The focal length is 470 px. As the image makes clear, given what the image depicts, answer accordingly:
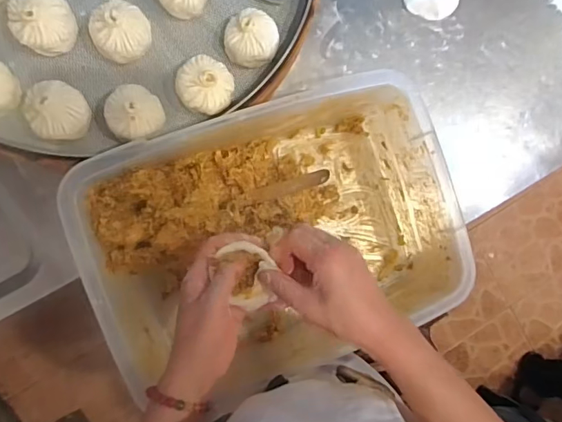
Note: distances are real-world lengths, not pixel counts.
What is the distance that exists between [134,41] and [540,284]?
150.6 cm

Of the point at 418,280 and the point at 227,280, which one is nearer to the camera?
the point at 227,280

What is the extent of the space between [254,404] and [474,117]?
513 millimetres

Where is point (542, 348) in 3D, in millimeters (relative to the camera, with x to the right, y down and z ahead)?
(891, 468, 1532)

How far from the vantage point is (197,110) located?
0.528 meters

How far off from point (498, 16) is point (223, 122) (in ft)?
1.513

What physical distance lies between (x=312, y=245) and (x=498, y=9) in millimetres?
514

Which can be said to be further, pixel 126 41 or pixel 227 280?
pixel 126 41

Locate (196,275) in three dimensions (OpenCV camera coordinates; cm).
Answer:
(-7.8, 6.0, 44.1)

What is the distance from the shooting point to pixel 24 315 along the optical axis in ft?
4.425

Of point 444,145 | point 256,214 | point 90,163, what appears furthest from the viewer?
point 444,145

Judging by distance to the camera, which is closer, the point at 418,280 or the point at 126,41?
the point at 126,41

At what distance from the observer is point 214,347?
0.424 meters

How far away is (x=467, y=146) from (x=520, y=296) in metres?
1.058

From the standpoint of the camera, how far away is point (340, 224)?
2.119ft

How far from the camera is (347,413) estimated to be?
358mm

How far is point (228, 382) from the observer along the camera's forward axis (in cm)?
57.9

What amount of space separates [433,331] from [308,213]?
3.406 feet

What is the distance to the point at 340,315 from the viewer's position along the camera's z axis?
1.322 ft

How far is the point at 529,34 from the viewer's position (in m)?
0.696

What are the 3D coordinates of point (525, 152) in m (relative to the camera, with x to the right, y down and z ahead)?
(0.369, -0.088, 0.699)

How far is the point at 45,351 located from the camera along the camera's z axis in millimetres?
1353

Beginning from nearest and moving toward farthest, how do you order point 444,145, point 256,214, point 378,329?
1. point 378,329
2. point 256,214
3. point 444,145
